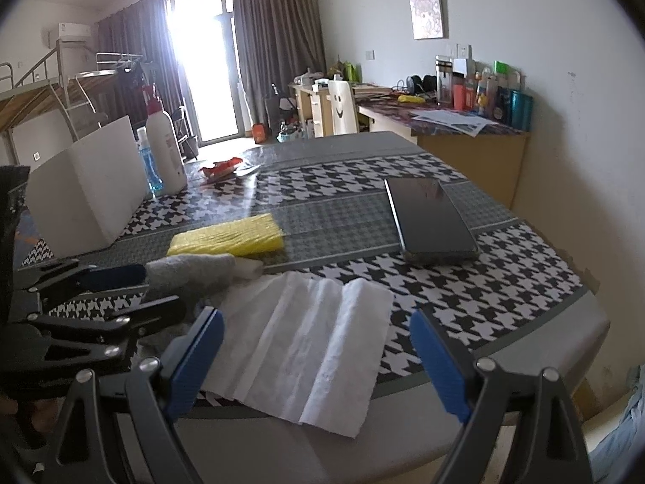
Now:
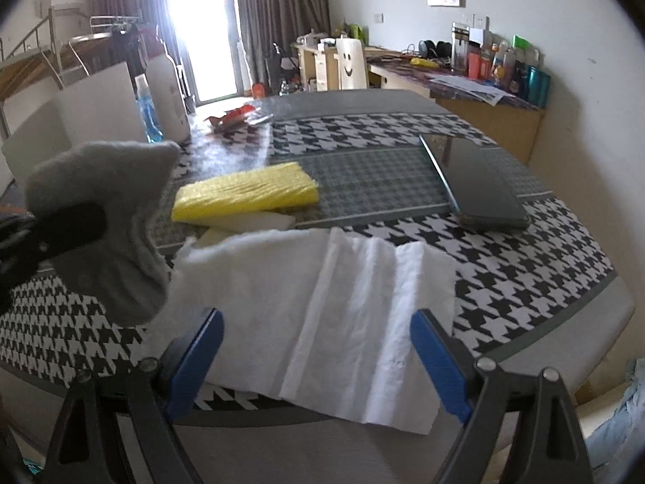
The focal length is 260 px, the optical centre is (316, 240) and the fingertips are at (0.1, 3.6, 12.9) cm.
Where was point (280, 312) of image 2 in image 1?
[240, 338]
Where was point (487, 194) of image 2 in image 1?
[438, 231]
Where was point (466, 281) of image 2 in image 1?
[404, 311]
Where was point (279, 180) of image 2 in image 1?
[252, 230]
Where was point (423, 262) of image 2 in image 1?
[360, 297]
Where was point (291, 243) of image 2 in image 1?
[254, 284]
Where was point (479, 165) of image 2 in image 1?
[433, 206]
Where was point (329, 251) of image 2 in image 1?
[284, 291]
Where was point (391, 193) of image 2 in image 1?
[349, 237]
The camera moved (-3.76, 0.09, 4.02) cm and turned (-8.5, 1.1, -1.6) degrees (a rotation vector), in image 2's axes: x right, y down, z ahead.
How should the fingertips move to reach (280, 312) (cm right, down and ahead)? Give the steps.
In image 1: (240, 338)
Lens distortion: too large to triangulate
Depth by eye ≈ 14.1 cm
Right of the camera = (x - centre x) × depth / focal length = (280 - 316) × 14.1 / 260 = -2.0 cm
Down from the camera = (y - centre y) × depth / focal length = (312 - 240) × 14.1 / 260 = 3.9 cm
Offset = (right, down, depth) - fingertips = (-2.0, 3.9, 14.1) - (0.1, 3.6, 12.9) = (-2.1, 0.3, 1.2) cm
Between the fingers? maybe
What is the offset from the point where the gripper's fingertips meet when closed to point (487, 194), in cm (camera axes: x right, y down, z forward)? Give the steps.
In image 1: (438, 231)
Lens distortion: too large to triangulate
Depth by eye ≈ 19.4 cm
Right of the camera ≈ 15.5 cm
Down from the camera ≈ -4.1 cm
Offset = (right, down, depth) - fingertips = (15.5, -4.1, 19.4) - (0.1, 3.6, 12.9) = (15.4, -7.7, 6.5) cm
Between the fingers? no
